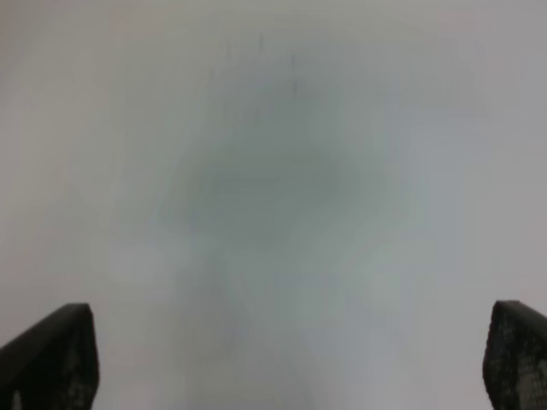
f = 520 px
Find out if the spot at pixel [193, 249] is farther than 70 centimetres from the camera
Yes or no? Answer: No
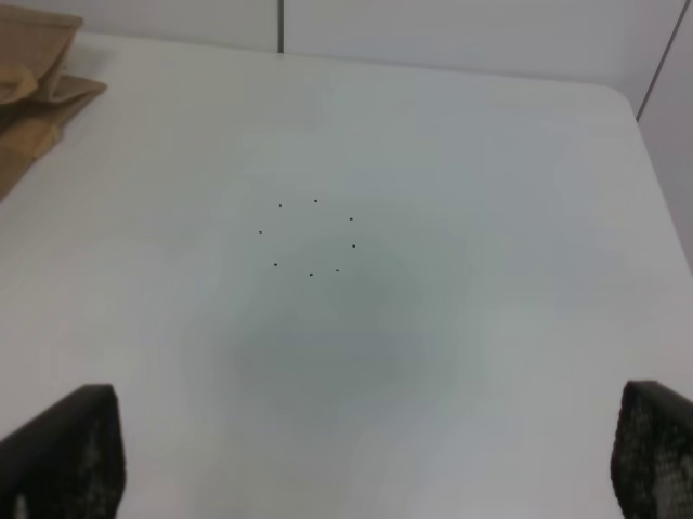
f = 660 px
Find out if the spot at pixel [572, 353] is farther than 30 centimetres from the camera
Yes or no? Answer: Yes
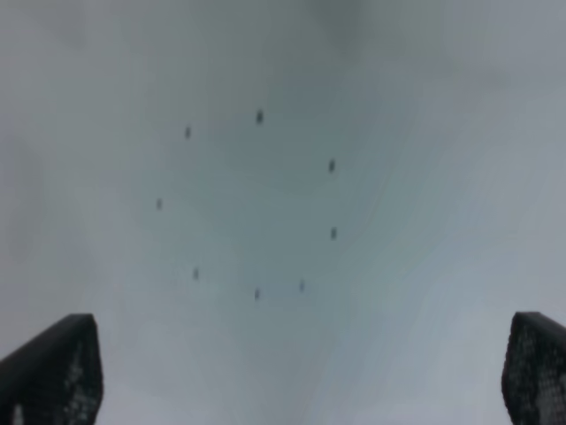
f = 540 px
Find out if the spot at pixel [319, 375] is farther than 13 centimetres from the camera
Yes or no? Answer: Yes
